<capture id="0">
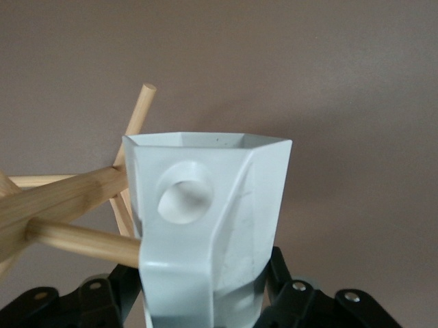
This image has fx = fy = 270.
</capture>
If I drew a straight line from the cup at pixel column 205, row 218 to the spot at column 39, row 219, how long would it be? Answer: ~7.0 cm
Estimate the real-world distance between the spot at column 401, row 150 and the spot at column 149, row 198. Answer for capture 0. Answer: ~38.8 cm
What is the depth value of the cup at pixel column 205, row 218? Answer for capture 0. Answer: ~10.4 cm
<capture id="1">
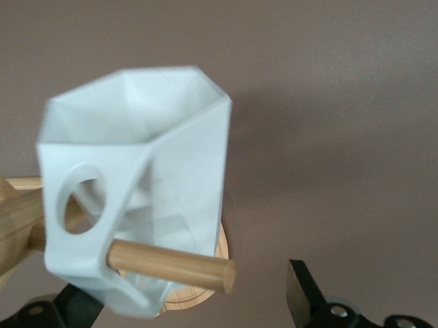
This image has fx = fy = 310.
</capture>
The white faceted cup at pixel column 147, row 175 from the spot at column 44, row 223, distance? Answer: ~4.8 cm
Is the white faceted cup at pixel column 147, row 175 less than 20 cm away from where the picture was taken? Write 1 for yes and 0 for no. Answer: 1
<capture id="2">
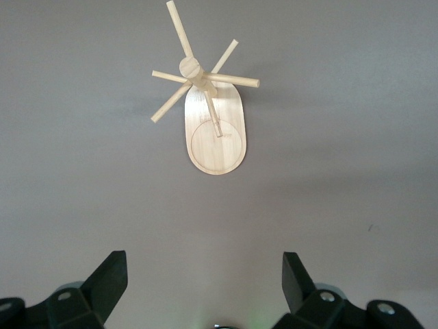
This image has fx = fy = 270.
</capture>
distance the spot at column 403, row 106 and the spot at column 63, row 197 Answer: ~83.1 cm
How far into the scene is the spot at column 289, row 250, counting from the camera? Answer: ~65.6 cm
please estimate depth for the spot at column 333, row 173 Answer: ~62.0 cm
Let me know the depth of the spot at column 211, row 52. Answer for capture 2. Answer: ~58.6 cm
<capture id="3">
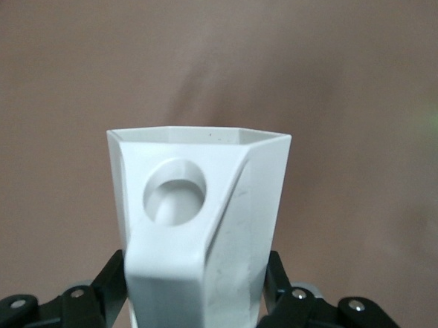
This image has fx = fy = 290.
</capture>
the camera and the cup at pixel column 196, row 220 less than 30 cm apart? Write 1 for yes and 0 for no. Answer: 1
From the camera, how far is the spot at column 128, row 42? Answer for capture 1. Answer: ~35.0 cm
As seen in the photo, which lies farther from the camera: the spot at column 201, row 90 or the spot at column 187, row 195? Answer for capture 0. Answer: the spot at column 201, row 90
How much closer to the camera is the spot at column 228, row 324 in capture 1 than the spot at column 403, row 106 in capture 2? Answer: 19.7 cm
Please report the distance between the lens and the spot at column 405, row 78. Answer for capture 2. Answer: ~57.9 cm
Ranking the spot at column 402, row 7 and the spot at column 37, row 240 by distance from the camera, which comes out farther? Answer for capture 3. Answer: the spot at column 402, row 7
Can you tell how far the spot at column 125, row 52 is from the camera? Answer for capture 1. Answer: ~35.2 cm
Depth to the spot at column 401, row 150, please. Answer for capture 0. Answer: ~37.0 cm
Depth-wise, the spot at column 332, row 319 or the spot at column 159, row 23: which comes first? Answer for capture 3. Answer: the spot at column 332, row 319
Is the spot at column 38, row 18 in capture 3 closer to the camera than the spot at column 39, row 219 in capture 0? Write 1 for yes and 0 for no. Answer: 0
